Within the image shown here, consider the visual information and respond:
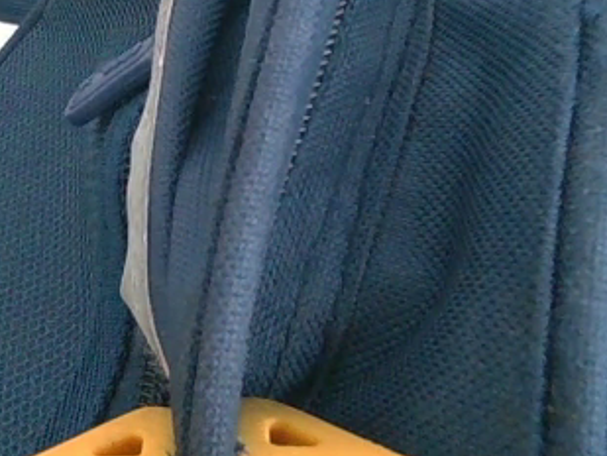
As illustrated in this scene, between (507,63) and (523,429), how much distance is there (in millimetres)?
45

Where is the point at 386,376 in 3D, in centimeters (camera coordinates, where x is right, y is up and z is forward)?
(1.0, -1.8, 9.8)

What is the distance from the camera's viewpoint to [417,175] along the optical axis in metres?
0.10

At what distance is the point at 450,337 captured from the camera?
0.313 feet

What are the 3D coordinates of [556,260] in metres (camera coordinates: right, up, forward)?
(0.028, -0.003, 0.093)

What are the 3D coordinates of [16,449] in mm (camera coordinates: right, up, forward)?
(-47, -36, 123)

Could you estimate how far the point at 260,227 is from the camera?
0.08 metres

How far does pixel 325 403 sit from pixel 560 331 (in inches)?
1.18

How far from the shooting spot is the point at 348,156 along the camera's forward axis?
0.10 meters

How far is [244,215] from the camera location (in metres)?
0.08

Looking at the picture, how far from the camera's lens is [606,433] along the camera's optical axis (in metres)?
0.09

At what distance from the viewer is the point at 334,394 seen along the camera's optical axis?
3.99 inches

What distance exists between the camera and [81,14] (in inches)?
5.78

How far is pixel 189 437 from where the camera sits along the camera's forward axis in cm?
7.5

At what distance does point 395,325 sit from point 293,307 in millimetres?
13

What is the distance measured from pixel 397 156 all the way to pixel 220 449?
4.8 centimetres

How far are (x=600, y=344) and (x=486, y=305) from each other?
1.2 centimetres

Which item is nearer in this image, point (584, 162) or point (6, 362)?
point (584, 162)

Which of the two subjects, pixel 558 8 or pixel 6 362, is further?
pixel 6 362

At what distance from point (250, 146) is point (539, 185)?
0.121 ft
